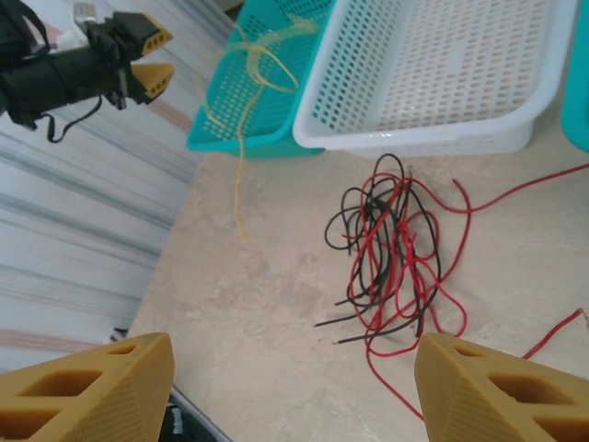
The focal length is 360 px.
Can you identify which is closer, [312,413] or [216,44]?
[312,413]

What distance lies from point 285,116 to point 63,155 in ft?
1.391

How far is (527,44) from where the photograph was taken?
1.270ft

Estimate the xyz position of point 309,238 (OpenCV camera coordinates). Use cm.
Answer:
(2.4, 2.6, 50.0)

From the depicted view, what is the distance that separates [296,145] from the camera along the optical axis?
0.502 m

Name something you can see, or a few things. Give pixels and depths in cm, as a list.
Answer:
- table [207,267]: 63.2 cm

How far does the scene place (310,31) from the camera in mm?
682

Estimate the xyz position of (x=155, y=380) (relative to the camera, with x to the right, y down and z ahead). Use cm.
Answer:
(-3.2, 3.8, 8.4)

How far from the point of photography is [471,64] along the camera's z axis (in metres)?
0.424

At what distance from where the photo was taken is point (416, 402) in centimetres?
33.5

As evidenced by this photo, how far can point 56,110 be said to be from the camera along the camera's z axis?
0.660 metres

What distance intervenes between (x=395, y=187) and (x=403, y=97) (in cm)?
15.2

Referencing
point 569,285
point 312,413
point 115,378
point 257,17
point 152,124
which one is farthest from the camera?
point 152,124

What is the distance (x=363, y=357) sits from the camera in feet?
1.265

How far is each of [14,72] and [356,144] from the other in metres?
0.361

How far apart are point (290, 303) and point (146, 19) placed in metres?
0.401

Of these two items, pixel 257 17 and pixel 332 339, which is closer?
pixel 332 339

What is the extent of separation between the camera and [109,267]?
0.754m
